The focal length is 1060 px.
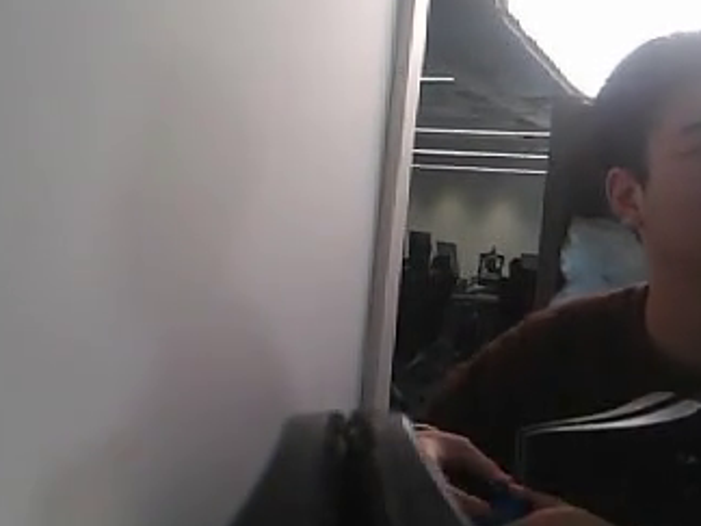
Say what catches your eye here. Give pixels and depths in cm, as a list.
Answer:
- white panel [27,167]: 97.4 cm

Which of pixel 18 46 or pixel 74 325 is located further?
pixel 74 325

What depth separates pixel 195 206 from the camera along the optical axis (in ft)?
3.975

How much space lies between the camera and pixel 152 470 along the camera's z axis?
1.196m

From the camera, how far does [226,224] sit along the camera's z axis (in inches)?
49.87

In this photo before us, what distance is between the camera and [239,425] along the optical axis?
1.345 metres

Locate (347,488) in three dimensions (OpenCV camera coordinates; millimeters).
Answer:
(0, 21, 101)

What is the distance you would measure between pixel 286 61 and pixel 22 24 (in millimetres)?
452

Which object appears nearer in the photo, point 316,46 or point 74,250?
point 74,250

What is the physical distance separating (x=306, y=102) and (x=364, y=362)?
44.1cm

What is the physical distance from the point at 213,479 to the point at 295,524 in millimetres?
1249

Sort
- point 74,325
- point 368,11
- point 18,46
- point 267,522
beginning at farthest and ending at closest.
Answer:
1. point 368,11
2. point 74,325
3. point 18,46
4. point 267,522

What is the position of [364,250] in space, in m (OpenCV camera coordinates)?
(0.021, -0.020, 1.601)

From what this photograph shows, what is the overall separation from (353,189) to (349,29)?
0.231 metres

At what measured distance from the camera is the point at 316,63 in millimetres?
1411

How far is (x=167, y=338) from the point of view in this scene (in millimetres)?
1192

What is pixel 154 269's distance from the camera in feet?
3.801

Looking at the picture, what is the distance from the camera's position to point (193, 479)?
1.270 metres
